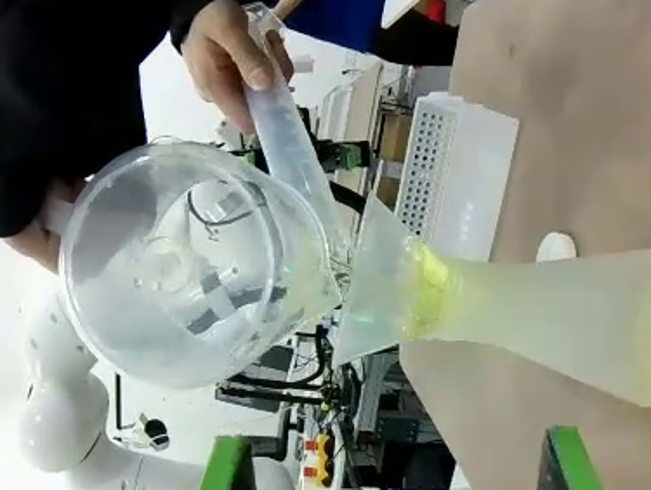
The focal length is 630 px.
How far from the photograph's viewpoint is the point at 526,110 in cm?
66.9

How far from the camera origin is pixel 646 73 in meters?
0.44

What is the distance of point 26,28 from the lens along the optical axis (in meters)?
0.29

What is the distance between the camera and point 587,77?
0.54 meters

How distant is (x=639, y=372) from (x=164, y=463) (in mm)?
703

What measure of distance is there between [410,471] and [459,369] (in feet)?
5.88

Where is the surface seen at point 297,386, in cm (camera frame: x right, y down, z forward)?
(-11.4, 55.9, 245.0)

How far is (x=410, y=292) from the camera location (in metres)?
0.33

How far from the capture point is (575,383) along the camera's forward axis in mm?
484

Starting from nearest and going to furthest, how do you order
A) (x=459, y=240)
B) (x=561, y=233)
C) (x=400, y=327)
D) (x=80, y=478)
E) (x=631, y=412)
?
(x=400, y=327), (x=631, y=412), (x=561, y=233), (x=459, y=240), (x=80, y=478)

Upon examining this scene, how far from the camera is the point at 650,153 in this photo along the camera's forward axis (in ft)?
1.40

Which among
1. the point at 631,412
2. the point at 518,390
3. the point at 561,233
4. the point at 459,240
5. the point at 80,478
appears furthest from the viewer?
the point at 80,478

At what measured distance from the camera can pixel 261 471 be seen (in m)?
0.91

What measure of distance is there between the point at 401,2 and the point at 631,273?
1.28 m

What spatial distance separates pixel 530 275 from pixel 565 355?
5.1 cm

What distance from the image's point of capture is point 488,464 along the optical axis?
2.045 ft

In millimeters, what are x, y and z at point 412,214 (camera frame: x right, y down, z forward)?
(124, -44, 895)

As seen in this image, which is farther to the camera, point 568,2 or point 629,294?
point 568,2

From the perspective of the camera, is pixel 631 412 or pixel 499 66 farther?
pixel 499 66

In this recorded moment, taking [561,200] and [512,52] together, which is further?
[512,52]

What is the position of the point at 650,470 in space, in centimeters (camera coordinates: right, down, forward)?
(21.8, 14.9, 36.4)

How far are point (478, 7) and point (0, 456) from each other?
420.0cm

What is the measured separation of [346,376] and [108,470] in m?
1.41
